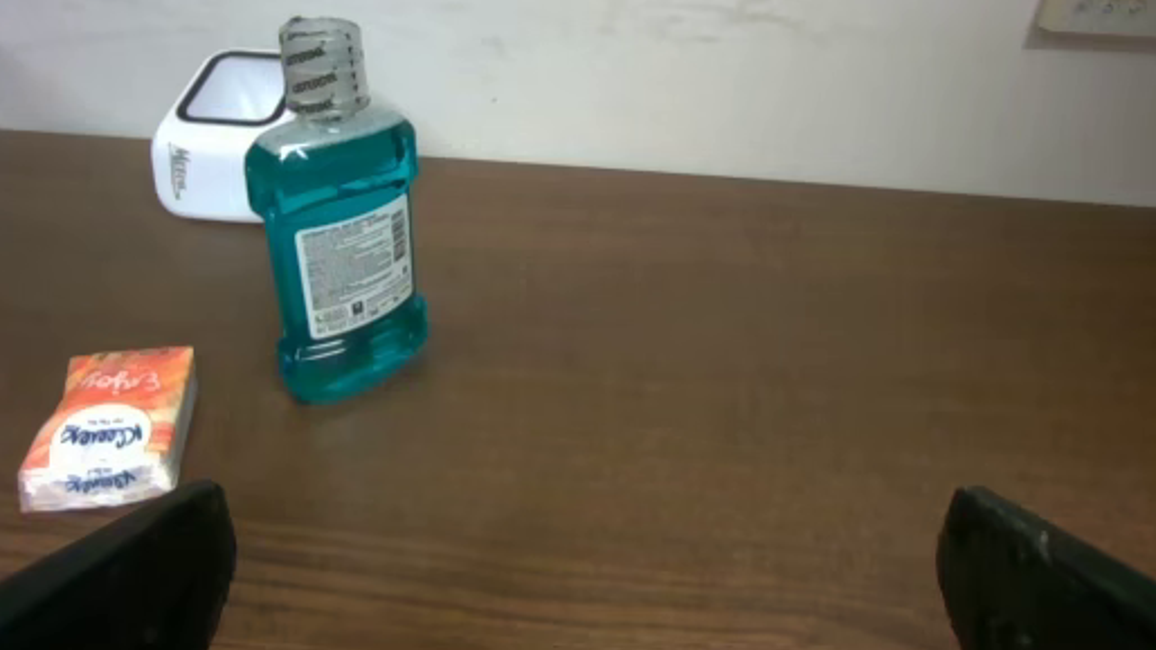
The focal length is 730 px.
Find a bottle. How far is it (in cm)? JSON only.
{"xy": [331, 165], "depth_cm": 30.5}
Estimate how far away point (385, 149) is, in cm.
32.0
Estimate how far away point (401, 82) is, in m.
0.611
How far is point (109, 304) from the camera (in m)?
0.418
